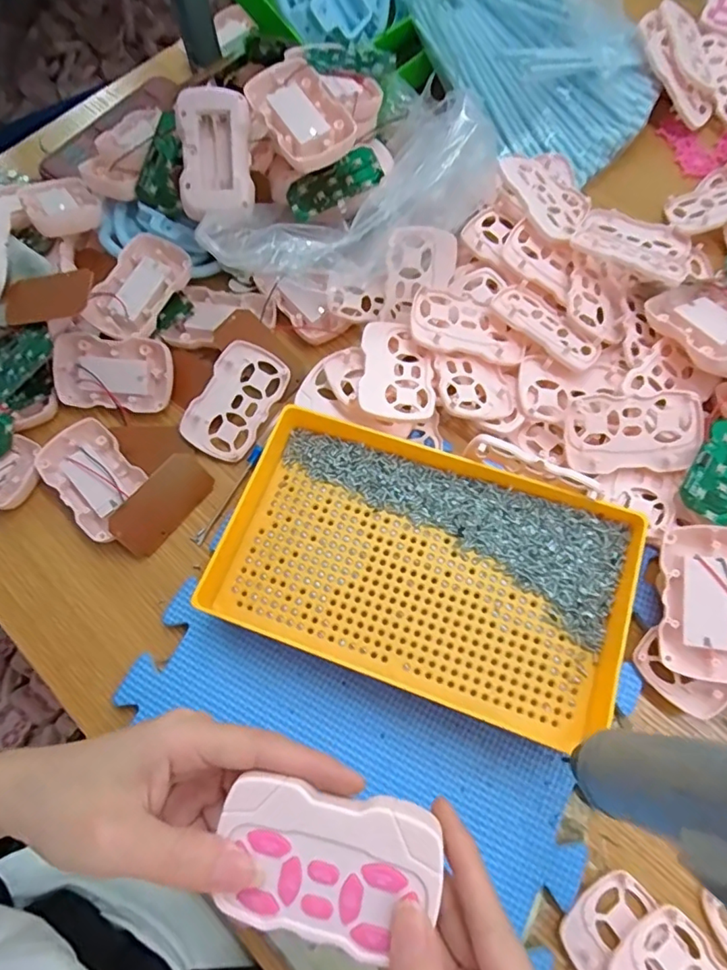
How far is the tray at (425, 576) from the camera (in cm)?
34.5
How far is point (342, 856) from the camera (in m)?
0.199
